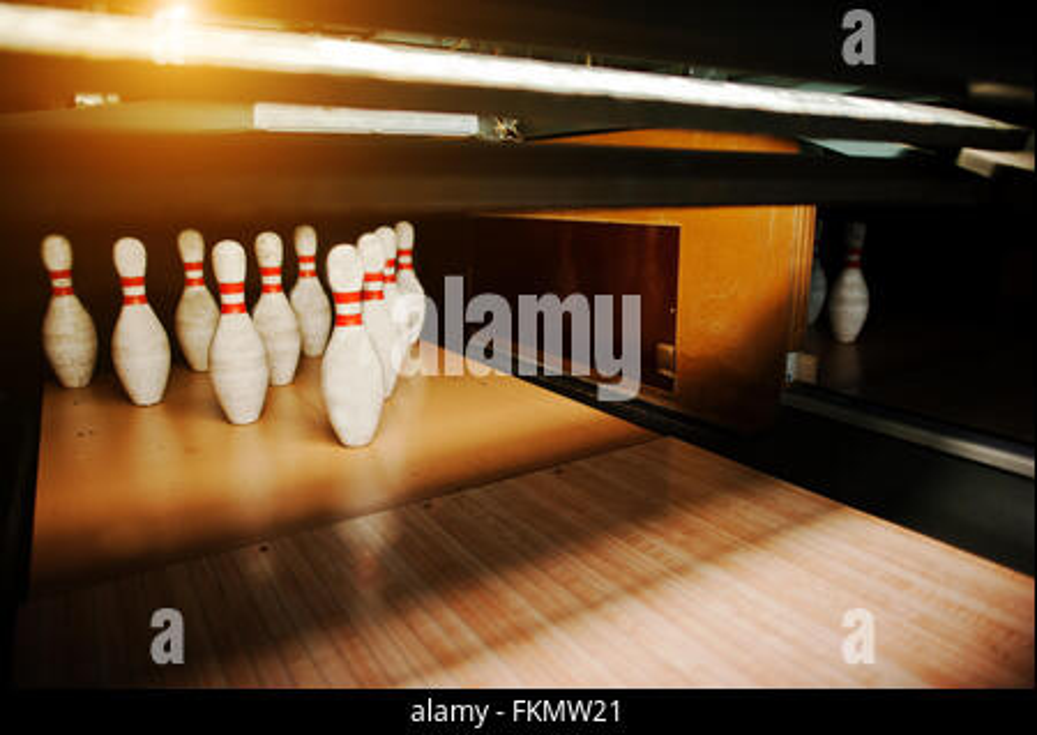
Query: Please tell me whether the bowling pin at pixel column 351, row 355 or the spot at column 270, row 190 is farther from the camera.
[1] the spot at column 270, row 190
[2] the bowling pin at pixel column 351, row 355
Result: [2] the bowling pin at pixel column 351, row 355
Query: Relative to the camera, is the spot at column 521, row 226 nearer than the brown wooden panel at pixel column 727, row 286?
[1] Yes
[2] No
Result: [2] No
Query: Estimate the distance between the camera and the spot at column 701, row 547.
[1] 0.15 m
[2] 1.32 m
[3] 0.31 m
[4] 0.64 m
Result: [2] 1.32 m
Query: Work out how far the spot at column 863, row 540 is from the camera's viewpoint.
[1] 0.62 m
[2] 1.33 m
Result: [2] 1.33 m
